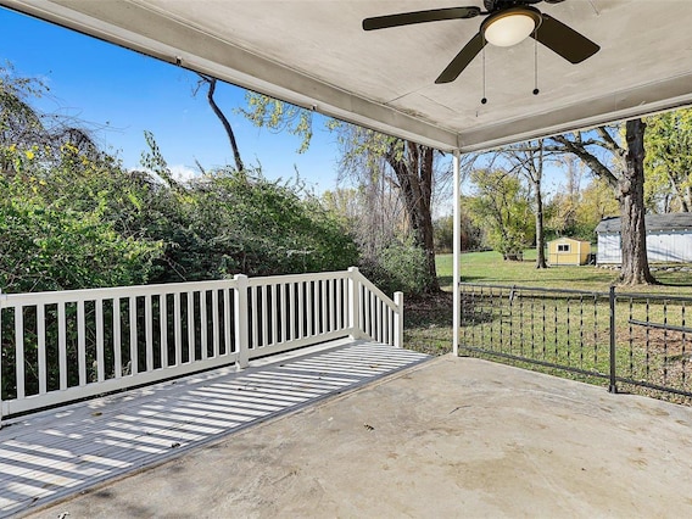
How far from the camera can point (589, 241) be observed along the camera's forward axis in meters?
10.2

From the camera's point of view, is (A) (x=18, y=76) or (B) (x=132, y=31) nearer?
(B) (x=132, y=31)

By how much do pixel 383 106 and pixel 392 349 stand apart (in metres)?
2.65

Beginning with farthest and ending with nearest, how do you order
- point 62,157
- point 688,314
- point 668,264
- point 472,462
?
1. point 668,264
2. point 688,314
3. point 62,157
4. point 472,462

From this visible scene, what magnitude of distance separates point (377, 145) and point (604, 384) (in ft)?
18.6

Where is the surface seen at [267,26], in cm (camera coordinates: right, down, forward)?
(-47, -139, 225)

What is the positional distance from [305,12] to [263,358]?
3191mm

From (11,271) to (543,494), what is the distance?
12.9ft

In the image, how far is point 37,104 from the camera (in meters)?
4.65

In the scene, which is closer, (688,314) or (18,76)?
(18,76)

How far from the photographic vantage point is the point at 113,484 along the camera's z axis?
6.21 ft

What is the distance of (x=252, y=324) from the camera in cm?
384

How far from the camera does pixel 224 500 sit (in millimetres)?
1767

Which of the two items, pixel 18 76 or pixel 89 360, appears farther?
pixel 18 76

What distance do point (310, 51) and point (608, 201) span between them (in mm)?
10151

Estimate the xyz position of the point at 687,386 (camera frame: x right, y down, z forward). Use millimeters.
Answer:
(3693, 1375, 3926)

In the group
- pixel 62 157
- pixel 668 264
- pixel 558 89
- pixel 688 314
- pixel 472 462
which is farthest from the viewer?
pixel 668 264

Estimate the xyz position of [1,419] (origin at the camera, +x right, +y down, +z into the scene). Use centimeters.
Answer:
(-224, 105, 252)

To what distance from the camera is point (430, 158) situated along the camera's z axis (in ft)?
28.2

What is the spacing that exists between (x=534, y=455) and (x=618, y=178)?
904 centimetres

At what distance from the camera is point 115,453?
217 cm

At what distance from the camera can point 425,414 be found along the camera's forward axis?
266 centimetres

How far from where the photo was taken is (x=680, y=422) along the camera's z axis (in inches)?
97.1
